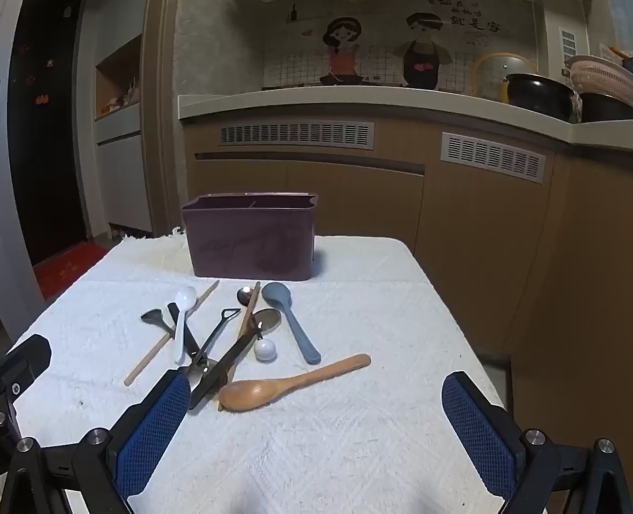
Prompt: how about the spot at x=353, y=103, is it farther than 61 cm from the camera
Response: yes

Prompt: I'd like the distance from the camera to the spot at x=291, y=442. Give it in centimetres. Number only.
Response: 19.4

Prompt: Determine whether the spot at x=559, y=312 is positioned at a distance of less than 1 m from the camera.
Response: yes

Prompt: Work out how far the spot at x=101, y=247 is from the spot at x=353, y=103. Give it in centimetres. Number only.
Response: 209.2

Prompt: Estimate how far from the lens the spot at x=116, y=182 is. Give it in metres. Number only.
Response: 1.763

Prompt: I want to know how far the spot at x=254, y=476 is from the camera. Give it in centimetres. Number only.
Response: 16.5

